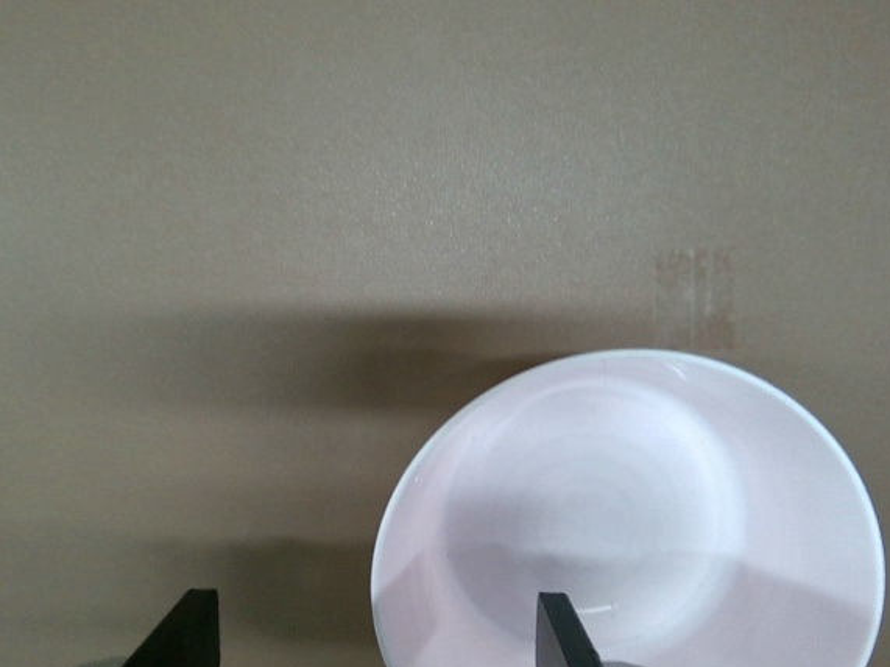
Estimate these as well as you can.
Aiming the end effector at the pink bowl at (x=621, y=532) requires, in the camera image, a move up.
Centering the tool tip on the pink bowl at (x=621, y=532) calls for a sideways translation of 7.3cm right.
The forward offset of the pink bowl at (x=621, y=532) from the gripper's fingertips along the approach axis is 2.3cm.
